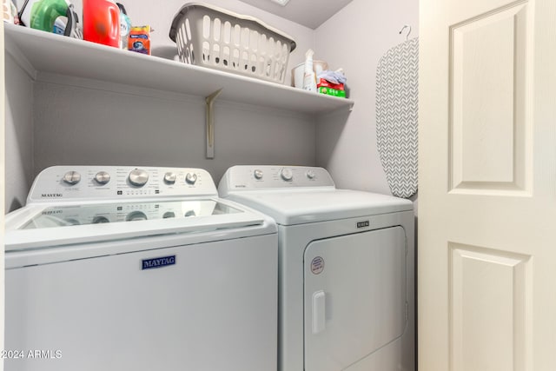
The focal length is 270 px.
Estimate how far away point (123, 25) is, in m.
1.229
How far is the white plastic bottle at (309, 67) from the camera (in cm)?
171.0
